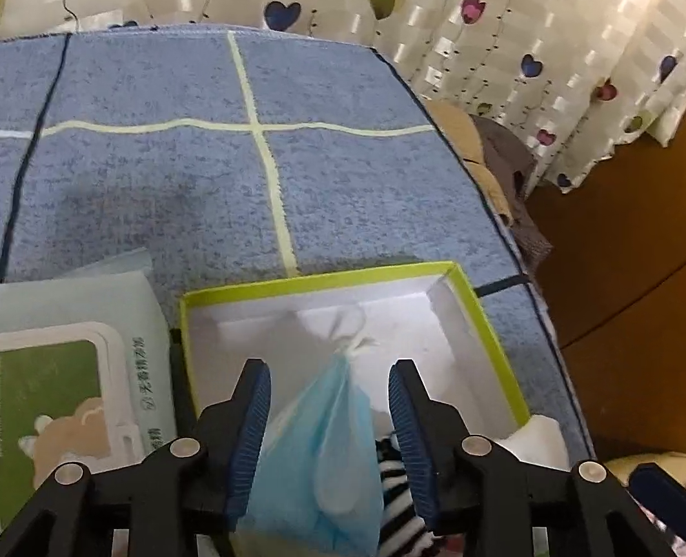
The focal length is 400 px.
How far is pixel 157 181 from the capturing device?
217 millimetres

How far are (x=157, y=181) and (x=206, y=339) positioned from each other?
10.8 cm

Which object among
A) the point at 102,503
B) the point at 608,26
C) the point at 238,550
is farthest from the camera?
the point at 608,26

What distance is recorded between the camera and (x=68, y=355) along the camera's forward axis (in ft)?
0.323

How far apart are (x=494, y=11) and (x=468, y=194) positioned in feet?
1.442

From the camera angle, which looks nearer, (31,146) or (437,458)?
(437,458)

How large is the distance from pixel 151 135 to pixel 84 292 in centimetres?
16.1

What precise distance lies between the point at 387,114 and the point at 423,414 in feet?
0.988

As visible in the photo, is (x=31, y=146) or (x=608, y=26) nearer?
(x=31, y=146)

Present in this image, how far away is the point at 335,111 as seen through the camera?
12.37 inches

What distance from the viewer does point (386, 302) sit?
226 millimetres

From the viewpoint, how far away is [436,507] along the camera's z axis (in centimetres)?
6.5

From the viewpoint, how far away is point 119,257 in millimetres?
181

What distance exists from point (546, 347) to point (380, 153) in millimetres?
190

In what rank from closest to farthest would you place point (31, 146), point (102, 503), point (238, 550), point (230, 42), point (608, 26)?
1. point (102, 503)
2. point (238, 550)
3. point (31, 146)
4. point (230, 42)
5. point (608, 26)

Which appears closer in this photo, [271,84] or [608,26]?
[271,84]

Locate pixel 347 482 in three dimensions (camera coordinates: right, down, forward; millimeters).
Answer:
(2, 67, 119)

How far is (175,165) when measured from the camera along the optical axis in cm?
22.8

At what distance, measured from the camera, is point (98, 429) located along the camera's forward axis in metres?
0.090

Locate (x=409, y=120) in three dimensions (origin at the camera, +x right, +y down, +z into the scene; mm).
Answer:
(61, -141, 333)

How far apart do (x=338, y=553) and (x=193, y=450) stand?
0.068 metres

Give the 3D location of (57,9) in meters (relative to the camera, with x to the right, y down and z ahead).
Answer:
(-0.281, -0.267, 0.246)

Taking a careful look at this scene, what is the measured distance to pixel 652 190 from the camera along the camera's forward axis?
2.111ft
